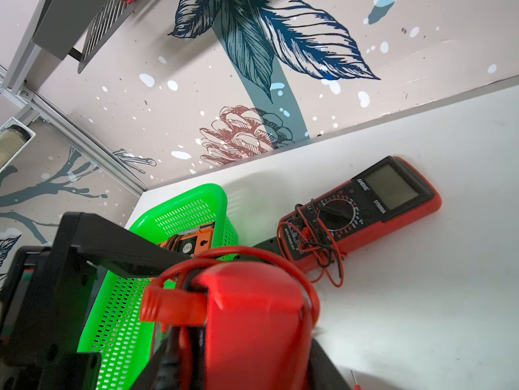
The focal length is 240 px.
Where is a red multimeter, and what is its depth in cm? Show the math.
Pixel: (387, 197)
Edges: (341, 185), (370, 242)
Size in the image = √((370 − 341)² + (242 − 185)²) = 64 px
True size ≈ 8.3 cm
Depth = focal length × true size / size in the image = 240 × 8.3 / 64 = 31.1 cm
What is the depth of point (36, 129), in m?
0.676
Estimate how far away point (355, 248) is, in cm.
30.6
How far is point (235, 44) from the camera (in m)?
0.436
